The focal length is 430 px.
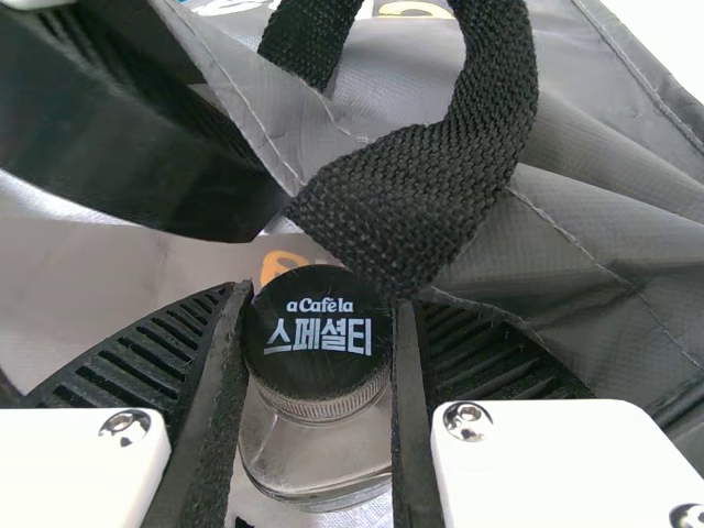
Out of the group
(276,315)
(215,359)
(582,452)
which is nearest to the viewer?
(582,452)

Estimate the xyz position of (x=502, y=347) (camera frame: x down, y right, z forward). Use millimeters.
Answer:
(17, 30, 88)

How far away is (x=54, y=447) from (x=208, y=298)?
5.3 cm

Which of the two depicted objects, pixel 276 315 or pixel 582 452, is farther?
pixel 276 315

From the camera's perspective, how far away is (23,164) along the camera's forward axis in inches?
2.80

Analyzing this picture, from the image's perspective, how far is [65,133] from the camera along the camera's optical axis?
2.82 inches

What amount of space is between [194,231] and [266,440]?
55 millimetres

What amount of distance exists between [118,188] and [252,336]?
4.5cm

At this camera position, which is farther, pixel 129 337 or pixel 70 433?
pixel 129 337

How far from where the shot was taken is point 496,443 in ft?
0.197

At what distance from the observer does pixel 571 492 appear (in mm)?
53

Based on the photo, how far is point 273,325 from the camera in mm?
106

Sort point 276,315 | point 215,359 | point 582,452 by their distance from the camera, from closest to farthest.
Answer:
point 582,452 < point 215,359 < point 276,315

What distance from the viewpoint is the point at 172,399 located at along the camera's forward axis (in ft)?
0.249

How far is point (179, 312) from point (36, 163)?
0.142 feet

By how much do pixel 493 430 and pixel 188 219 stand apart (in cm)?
7.3

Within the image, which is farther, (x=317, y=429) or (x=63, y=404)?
(x=317, y=429)

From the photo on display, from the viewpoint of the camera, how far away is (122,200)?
8.3cm

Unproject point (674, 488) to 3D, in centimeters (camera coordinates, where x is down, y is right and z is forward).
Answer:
(2.8, 4.0, 5.3)

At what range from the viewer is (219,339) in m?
0.093

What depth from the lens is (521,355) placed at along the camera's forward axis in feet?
0.281

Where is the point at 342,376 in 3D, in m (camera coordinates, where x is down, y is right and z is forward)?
(0.026, -0.002, 0.100)

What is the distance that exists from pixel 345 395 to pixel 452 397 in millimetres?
31
